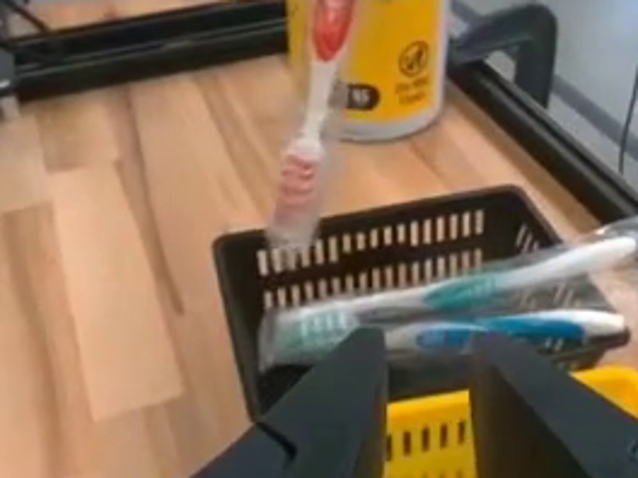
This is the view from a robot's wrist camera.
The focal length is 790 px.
Quick check: how far is the spot at [532, 271] from the spot at [151, 30] (cm)? No need to be exact. about 40 centimeters
Which one is farther, camera-wise: the spot at [78, 213] or the spot at [535, 401]? the spot at [78, 213]
The spot at [151, 30] is further than the spot at [245, 249] by how much (cm)? No need to be exact. about 25 centimeters
What's the camera's distance to the spot at [491, 459] (cm)? No need to be exact. about 10 centimeters
